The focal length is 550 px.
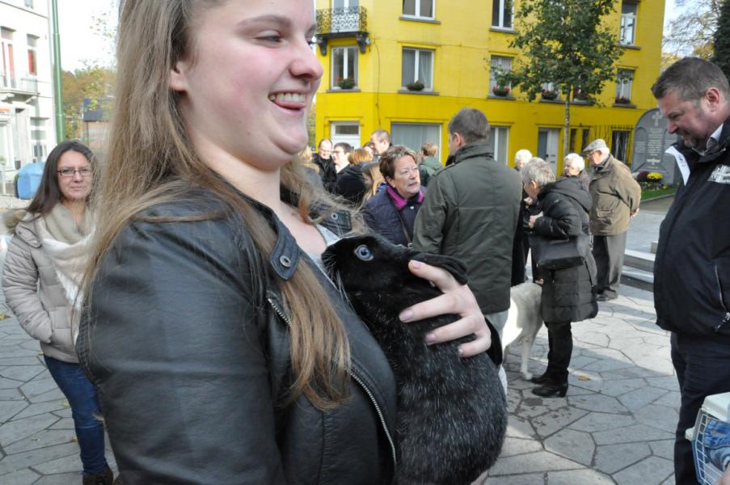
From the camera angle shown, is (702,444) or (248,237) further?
(702,444)

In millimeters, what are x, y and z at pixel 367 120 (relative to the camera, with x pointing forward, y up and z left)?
(24172, 5346, -106)

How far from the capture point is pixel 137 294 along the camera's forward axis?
79cm

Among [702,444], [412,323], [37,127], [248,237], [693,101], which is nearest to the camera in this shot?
[248,237]

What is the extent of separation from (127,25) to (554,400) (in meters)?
4.62

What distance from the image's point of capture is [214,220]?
2.88 feet

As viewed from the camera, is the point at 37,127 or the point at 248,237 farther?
the point at 37,127

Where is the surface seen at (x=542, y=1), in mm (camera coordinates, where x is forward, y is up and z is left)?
(21516, 9376, -6879)

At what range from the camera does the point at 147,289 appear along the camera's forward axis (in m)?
0.78

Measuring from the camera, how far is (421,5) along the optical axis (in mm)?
24750

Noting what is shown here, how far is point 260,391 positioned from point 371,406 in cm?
22

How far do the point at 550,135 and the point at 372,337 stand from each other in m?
28.9

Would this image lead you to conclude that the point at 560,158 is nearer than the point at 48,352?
No

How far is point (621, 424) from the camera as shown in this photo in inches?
168

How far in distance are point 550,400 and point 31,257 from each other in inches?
160

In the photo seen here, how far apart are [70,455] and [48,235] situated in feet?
5.44

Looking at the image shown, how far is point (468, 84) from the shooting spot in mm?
25516

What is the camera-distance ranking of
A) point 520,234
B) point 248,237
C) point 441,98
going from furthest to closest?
point 441,98
point 520,234
point 248,237

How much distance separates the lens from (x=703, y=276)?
2.61 meters

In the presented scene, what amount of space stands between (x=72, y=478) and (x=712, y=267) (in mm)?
3940

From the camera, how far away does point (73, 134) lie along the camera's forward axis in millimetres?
28125

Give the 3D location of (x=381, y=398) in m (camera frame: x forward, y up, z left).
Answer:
(0.97, -0.27, -0.03)

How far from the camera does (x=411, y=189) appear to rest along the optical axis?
5465 millimetres
